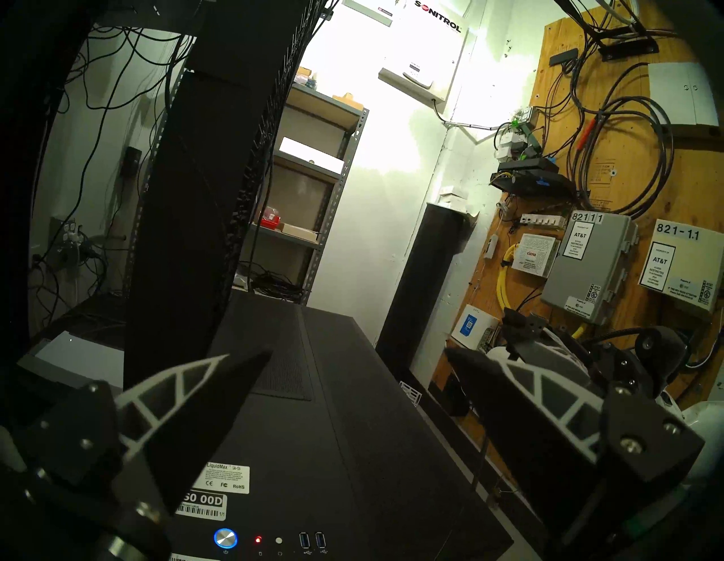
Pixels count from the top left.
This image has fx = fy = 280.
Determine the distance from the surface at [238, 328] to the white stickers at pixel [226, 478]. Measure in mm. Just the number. 314
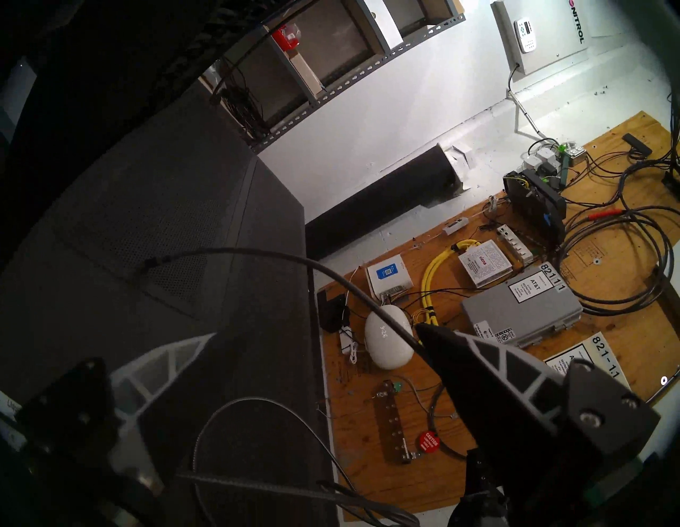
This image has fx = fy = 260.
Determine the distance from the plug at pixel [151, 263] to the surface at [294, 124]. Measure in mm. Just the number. 1162
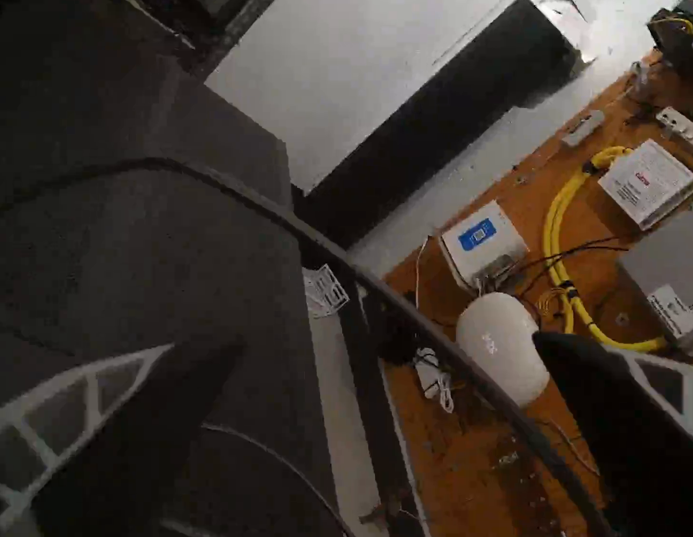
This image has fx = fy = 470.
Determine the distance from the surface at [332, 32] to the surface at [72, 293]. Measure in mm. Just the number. 1504
